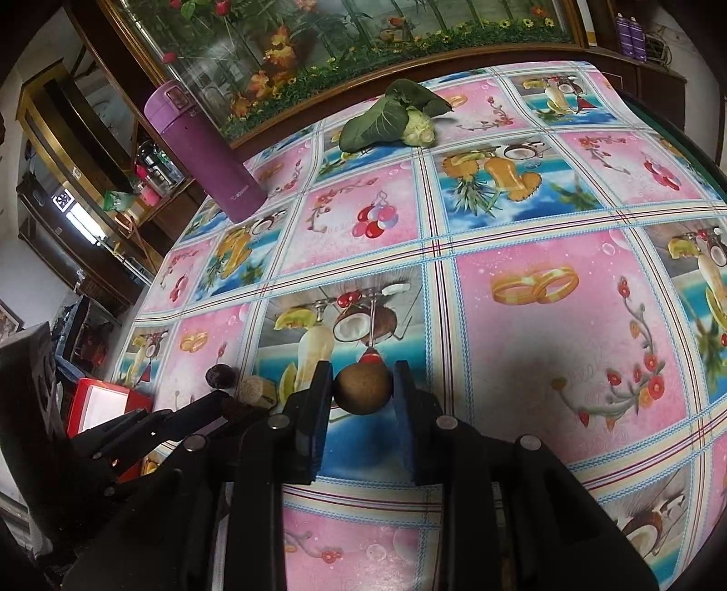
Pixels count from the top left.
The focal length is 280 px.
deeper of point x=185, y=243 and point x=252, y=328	Point x=185, y=243
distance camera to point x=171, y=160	47 inches
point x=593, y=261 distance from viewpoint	5 inches
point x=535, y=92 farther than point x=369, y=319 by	3 inches
